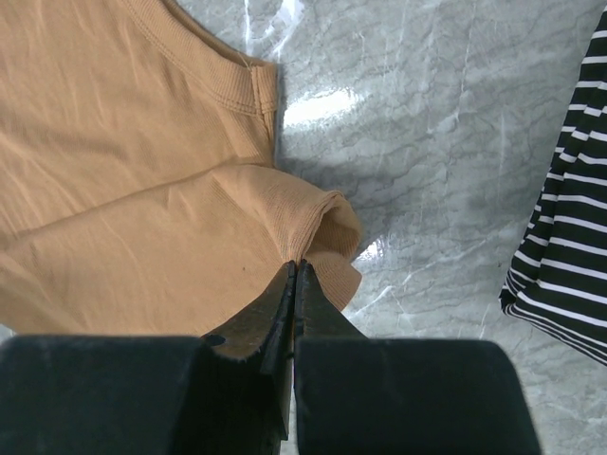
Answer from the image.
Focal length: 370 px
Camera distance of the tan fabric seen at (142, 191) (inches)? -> 10.4 in
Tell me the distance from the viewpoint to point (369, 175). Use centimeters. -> 21.2 cm
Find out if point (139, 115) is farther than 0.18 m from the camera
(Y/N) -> Y
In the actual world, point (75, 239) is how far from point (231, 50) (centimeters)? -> 19.8 cm
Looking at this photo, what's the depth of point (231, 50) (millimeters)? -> 215 mm
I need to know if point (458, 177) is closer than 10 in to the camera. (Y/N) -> Y
